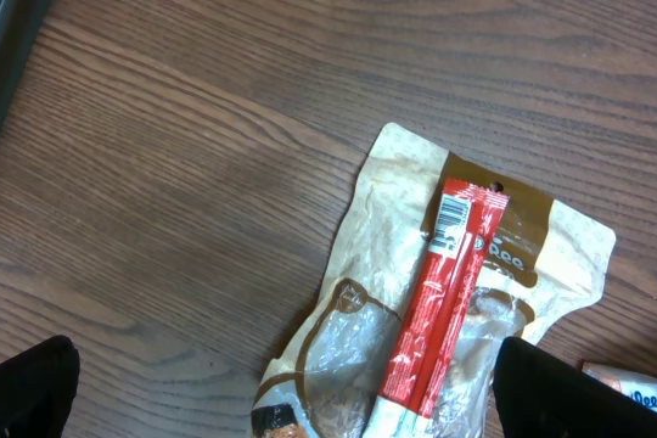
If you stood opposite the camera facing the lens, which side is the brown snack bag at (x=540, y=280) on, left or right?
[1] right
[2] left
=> 2
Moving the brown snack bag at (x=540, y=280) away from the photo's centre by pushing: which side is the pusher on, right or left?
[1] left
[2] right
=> 1
